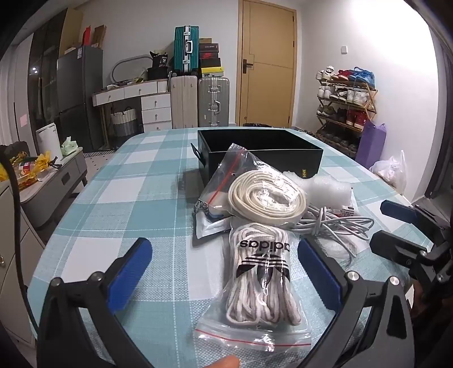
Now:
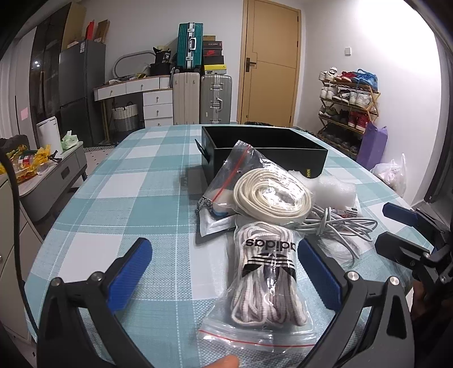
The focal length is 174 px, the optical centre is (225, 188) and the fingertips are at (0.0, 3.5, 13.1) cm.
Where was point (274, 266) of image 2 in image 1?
[268, 266]
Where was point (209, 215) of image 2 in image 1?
[205, 217]
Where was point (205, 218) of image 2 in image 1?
[201, 220]
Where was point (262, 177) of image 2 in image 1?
[256, 179]
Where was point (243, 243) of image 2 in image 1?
[238, 244]
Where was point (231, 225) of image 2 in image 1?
[226, 227]
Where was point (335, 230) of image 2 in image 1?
[330, 229]
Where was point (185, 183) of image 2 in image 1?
[182, 187]
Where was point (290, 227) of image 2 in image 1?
[284, 227]
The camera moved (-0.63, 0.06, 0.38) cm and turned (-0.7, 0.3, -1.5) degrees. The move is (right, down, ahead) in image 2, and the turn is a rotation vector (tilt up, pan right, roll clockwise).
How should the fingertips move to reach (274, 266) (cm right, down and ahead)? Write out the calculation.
Same point in image 1: (268, 266)
Lens distortion: too large to triangulate
Depth by eye: about 11.3 cm
Right of the camera: about 3.6 cm
Down from the camera: about 5.6 cm
Offset = (right, down, depth) - fingertips = (3.6, 5.6, 11.3) - (0.0, 3.5, 13.1) = (3.6, 2.1, -1.8) cm
Would the fingertips close on that exact spot? maybe
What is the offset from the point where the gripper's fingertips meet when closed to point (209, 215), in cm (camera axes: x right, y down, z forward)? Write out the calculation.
Same point in image 1: (205, 217)
Lens distortion: small
Corrected for the turn = (205, 217) rotated by (0.7, -0.3, 1.5) degrees = (203, 214)
Shift in x = 203 - 209 = -6 px, too small to triangulate
Depth by eye: about 18.2 cm
Right of the camera = (x - centre x) * depth / focal length = (209 - 225) * 18.2 / 174 = -1.7 cm
Down from the camera = (y - centre y) * depth / focal length = (215 - 188) * 18.2 / 174 = 2.8 cm
Offset = (right, down, depth) - fingertips = (-1.7, 2.8, 18.2) - (0.0, 3.5, 13.1) = (-1.7, -0.7, 5.1) cm
Would the fingertips close on that exact spot? no
